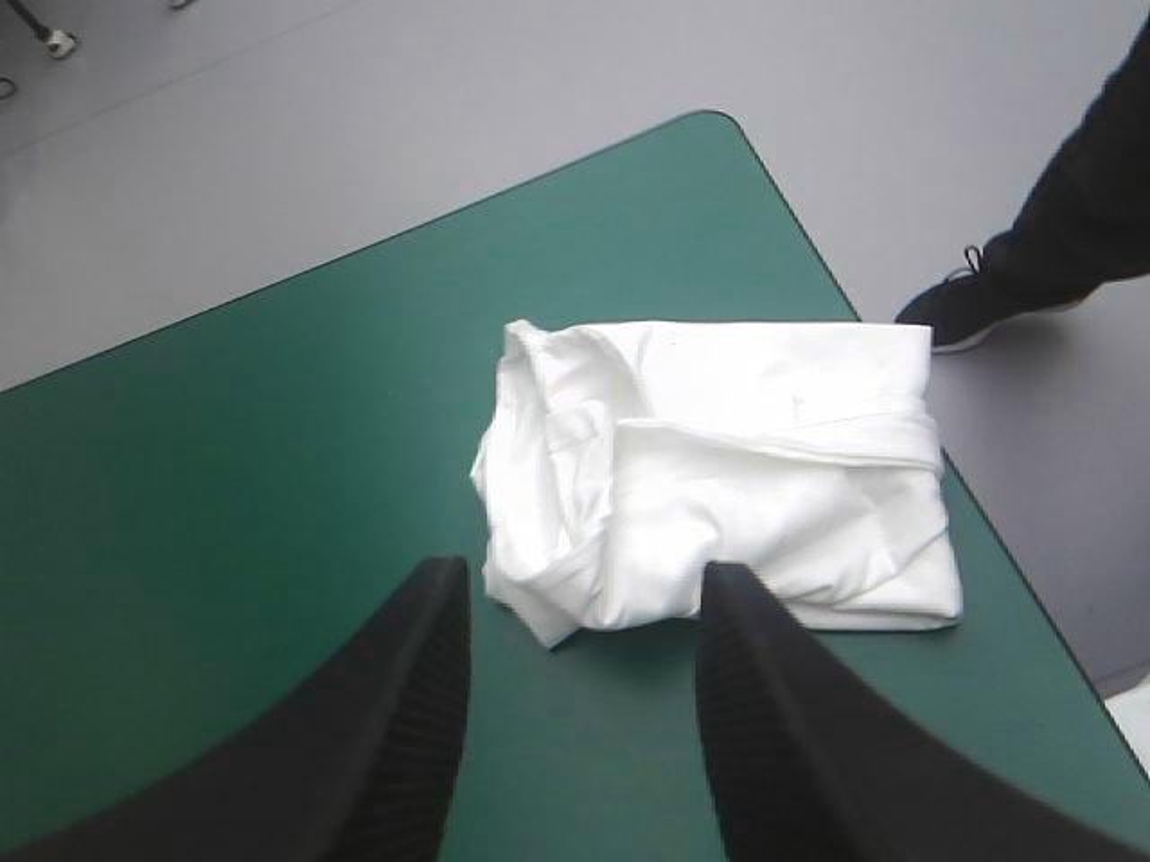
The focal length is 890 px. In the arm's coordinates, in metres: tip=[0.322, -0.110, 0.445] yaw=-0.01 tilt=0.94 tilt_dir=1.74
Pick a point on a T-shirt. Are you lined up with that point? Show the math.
T-shirt: at (721, 478)
Spot straight below the gripper: (753, 852)
Error right in the picture ≈ 0.003 m
Error up in the picture ≈ 0.173 m
Picture right, in the arm's axes = (cos(yaw), sin(yaw)) = (cos(-0.01), sin(-0.01)) = (1.000, -0.010)
Picture up, in the arm's axes = (-sin(yaw), cos(yaw)) = (0.010, 1.000)
Move = error right · picture right + error up · picture up = 0.003 · (1.000, -0.010) + 0.173 · (0.010, 1.000) = (0.005, 0.173) m
New position = tip + move = (0.322, -0.110) + (0.005, 0.173) = (0.327, 0.063) m
Distance to move = √(0.005² + 0.173²) = 0.173 m
Lined up (within 0.02 m)? 0.173 ≥ 0.02, so no
